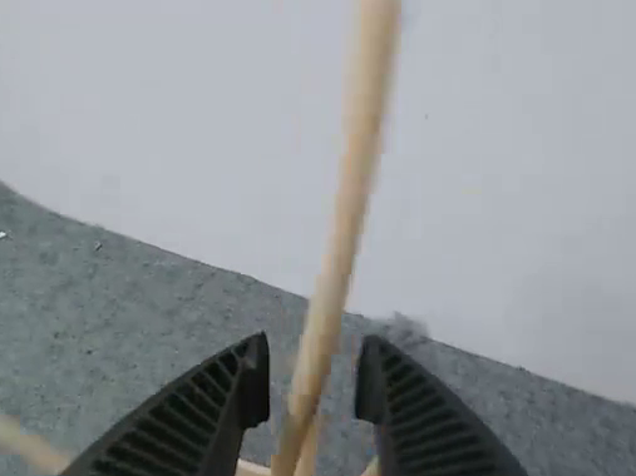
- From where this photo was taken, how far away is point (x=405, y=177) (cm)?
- About 38.4 centimeters
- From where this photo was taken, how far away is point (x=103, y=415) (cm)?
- About 39.4 centimeters
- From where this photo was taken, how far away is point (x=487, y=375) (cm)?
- About 40.3 centimeters
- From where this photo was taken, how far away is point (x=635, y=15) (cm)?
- About 28.2 centimeters
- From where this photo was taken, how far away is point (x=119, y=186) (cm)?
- About 51.9 centimeters
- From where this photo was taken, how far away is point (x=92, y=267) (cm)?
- About 50.8 centimeters
